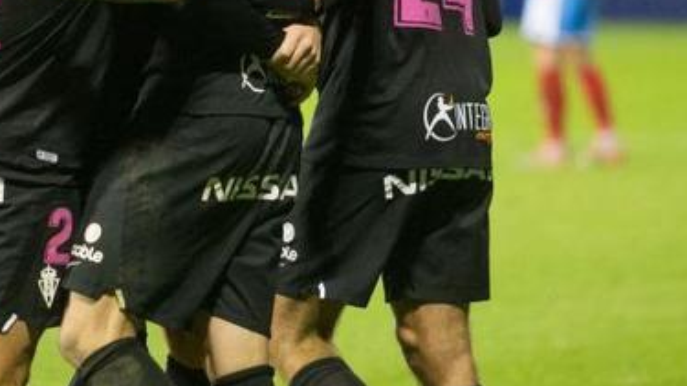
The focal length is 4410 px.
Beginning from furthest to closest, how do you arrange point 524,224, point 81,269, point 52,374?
point 524,224
point 52,374
point 81,269

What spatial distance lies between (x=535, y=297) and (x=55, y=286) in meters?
10.1

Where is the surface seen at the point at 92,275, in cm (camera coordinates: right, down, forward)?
(-59, 19, 1031)

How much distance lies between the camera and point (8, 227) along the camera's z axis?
10395 mm

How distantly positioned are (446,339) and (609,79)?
103ft

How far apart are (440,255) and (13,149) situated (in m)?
1.52

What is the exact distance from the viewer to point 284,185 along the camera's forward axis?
1071cm

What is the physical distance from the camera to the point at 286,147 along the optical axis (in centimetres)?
1068

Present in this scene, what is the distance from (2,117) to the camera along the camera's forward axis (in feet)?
34.1

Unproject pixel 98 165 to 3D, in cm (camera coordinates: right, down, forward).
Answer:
(-59, -7, 1063)

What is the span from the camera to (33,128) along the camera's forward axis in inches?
410

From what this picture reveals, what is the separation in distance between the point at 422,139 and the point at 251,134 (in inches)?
39.6

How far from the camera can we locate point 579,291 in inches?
815

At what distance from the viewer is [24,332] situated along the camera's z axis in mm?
10376

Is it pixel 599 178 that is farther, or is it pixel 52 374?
pixel 599 178

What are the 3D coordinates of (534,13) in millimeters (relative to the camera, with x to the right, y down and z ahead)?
(1309, -1234, 30362)

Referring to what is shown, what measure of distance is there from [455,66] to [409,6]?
0.79 ft

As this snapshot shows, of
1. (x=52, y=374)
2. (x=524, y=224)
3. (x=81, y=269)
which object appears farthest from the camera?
(x=524, y=224)

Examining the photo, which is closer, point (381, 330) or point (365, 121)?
point (365, 121)

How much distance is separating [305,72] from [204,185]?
38 centimetres

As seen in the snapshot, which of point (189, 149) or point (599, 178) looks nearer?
point (189, 149)

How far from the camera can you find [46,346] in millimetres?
18088

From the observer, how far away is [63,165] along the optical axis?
10483 millimetres
